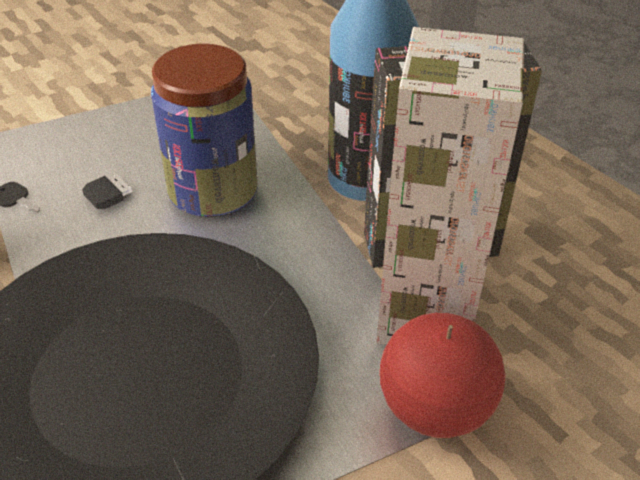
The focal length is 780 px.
Can you tell if the plate at x=152, y=363 is more than 130 cm away from the camera?
Answer:
no
Please identify which of the plug at x=106, y=191 and the box at x=448, y=172 is nearest the camera.
Answer:
the box
Determine whether the spot at x=539, y=109 is positioned farther from the camera than the key at x=16, y=196.
Answer:
yes
Need the farther of the spot at x=232, y=165 and the spot at x=417, y=296 from the camera.
Answer:
the spot at x=232, y=165
closer to camera: the spot at x=520, y=301 or the spot at x=60, y=459?
Answer:
the spot at x=60, y=459
Say how far the plate at x=152, y=363 is from the key at x=16, y=196. (Unit: cm)
Answer:
roughly 22.8 cm
The box at x=448, y=172 to the spot at x=417, y=296, how far? (Unit: cm)
Answer:
roughly 10.5 cm
